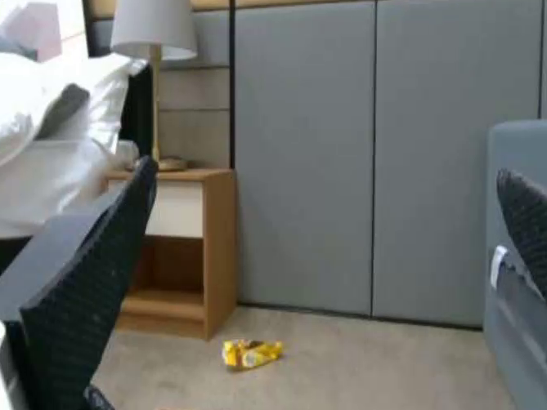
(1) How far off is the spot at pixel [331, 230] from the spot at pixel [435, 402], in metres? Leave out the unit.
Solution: 0.63
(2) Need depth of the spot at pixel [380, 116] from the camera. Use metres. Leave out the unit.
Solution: 1.42
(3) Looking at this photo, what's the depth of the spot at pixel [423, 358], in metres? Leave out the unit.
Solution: 1.20
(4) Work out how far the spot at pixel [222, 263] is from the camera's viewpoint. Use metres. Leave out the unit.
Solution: 1.48
